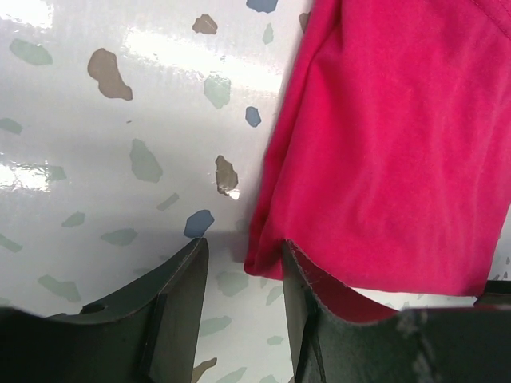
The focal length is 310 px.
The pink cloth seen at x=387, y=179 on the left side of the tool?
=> nope
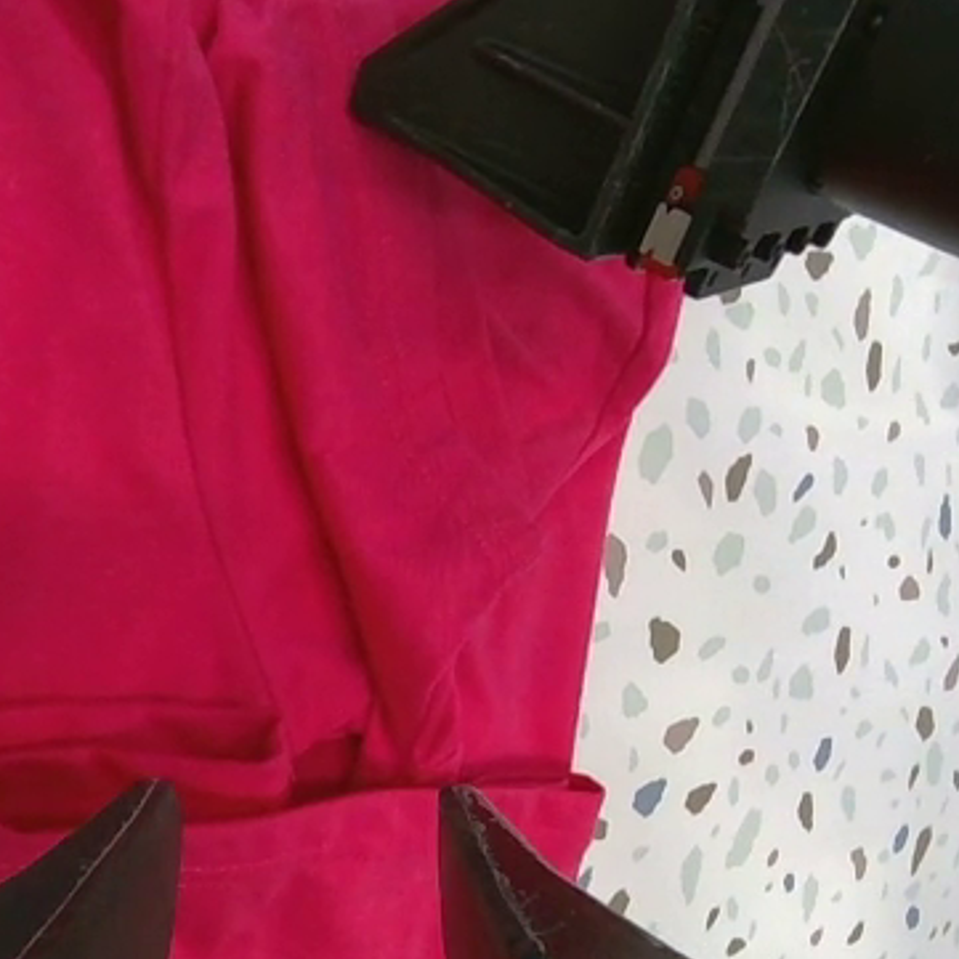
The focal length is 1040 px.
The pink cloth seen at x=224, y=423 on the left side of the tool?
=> yep
